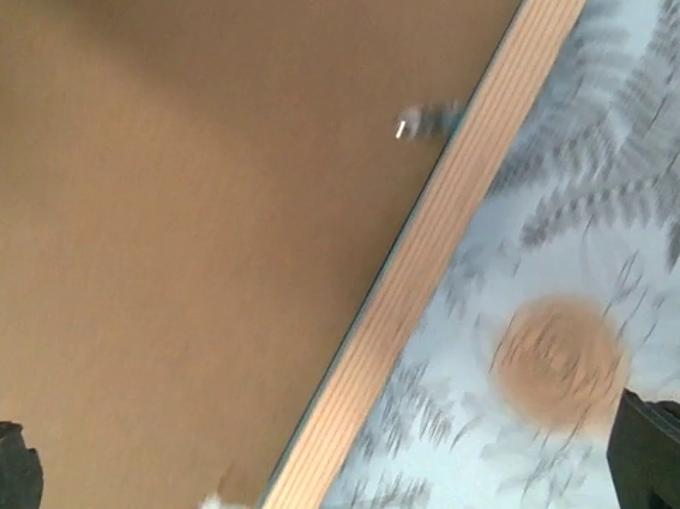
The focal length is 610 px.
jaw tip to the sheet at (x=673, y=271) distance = 0.144 m
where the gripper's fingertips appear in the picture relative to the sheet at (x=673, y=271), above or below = below
